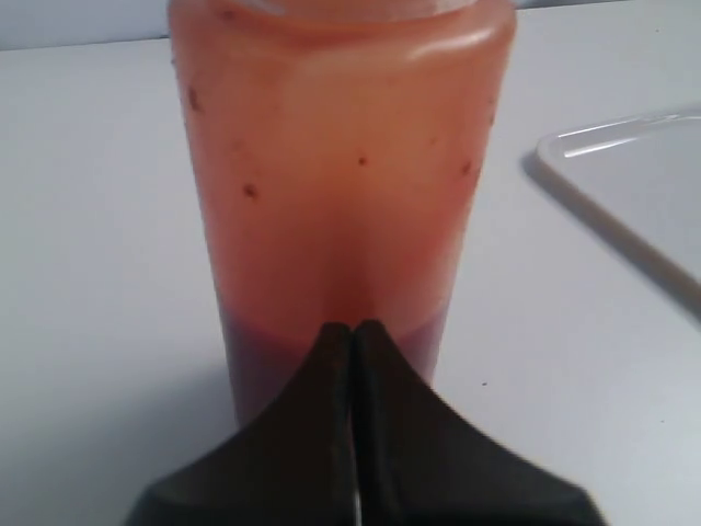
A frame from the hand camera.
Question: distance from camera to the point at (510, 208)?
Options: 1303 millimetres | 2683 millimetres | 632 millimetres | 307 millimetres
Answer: 307 millimetres

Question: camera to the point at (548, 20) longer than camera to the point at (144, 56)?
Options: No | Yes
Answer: Yes

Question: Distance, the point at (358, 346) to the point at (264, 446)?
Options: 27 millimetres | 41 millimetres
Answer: 41 millimetres

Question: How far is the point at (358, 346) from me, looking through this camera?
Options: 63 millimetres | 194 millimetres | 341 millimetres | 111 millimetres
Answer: 111 millimetres

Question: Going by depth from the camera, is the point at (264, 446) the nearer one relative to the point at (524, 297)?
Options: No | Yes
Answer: Yes

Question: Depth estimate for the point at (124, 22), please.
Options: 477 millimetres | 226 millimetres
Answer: 477 millimetres

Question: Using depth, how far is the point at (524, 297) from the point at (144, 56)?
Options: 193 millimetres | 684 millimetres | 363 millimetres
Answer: 363 millimetres

